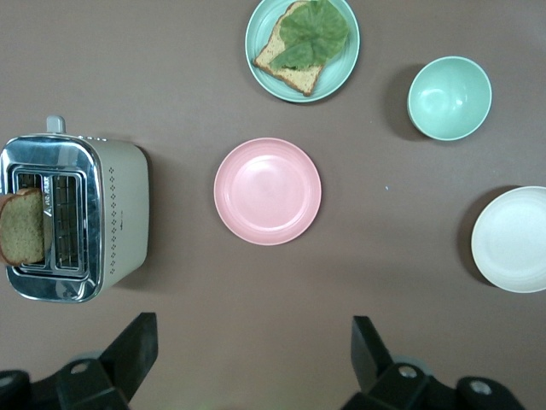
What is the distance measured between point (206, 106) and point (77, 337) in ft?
1.827

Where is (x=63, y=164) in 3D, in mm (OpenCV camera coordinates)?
(-301, -63, 466)

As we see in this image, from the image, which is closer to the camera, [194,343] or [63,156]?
[63,156]

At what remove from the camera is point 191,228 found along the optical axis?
653 millimetres

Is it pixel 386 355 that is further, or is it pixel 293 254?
pixel 293 254

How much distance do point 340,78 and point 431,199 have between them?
27.8 centimetres

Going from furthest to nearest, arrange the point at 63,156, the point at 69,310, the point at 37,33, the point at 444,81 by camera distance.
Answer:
1. the point at 69,310
2. the point at 37,33
3. the point at 444,81
4. the point at 63,156

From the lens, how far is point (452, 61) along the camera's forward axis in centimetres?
54.4

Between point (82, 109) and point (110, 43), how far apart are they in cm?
13.5

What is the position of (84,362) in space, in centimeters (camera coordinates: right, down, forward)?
(-6.5, 5.2, 11.0)

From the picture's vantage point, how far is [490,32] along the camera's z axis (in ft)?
1.879

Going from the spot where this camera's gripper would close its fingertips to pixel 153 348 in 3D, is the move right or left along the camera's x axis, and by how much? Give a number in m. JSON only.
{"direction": "left", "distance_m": 0.046}

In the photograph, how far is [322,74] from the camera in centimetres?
58.9

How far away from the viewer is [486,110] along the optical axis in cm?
54.8

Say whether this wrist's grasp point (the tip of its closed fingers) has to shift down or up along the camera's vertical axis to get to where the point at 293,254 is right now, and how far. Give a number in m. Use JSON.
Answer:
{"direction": "down", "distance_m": 0.028}

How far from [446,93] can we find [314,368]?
0.582 meters

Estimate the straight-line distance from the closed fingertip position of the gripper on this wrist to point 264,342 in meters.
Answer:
0.553

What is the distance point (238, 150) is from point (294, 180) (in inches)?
4.68

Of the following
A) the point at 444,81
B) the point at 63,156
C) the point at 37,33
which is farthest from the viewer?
the point at 37,33

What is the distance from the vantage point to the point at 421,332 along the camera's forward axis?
0.650 metres

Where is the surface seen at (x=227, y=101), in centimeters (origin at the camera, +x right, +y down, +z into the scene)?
(-9.0, -20.0, 61.5)

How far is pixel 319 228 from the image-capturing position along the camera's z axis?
0.637 m

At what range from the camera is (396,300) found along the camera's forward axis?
645 mm

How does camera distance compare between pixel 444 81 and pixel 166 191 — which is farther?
pixel 166 191

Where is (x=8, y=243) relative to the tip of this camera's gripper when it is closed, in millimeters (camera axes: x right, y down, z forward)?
(-353, -15, 280)

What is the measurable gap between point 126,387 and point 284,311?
56.3 cm

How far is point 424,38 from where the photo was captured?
0.580 metres
